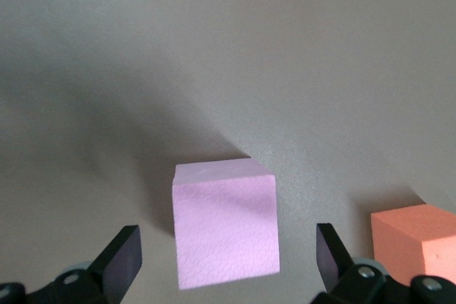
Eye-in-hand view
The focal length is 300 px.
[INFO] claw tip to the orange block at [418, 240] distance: 14 centimetres
